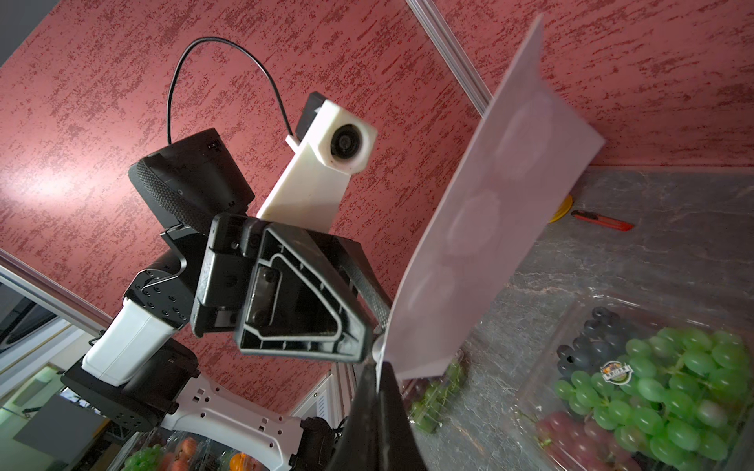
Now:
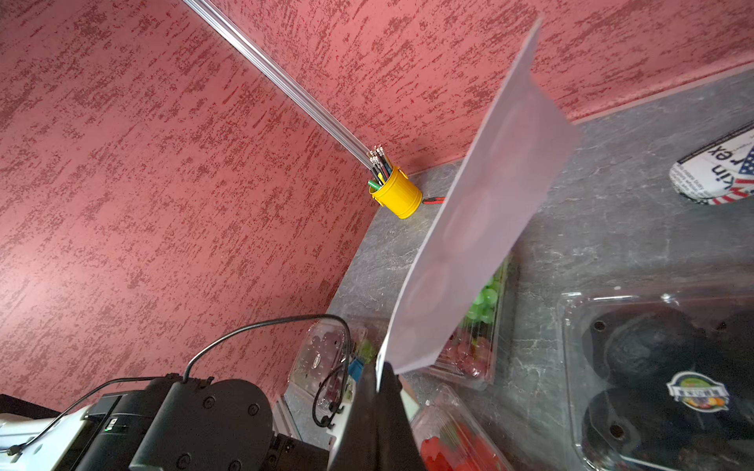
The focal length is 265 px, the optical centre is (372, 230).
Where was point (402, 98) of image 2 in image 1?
[599, 63]
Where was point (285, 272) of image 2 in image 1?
[379, 239]
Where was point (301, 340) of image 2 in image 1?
hidden
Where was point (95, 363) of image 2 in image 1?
hidden
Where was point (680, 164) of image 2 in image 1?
out of view
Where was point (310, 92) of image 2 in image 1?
[457, 35]
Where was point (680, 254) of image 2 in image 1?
out of view
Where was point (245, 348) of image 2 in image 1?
hidden
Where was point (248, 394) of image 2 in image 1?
moved
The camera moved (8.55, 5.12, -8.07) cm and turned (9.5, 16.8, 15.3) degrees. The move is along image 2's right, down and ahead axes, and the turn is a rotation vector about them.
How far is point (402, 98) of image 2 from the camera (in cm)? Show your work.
In image 1: (599, 63)
Lens distortion: small, but non-square pixels can throw off triangulation
Estimated depth ~ 63.9 cm
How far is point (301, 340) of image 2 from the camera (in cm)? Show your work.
In image 1: hidden, so can't triangulate
Estimated depth ~ 79.7 cm
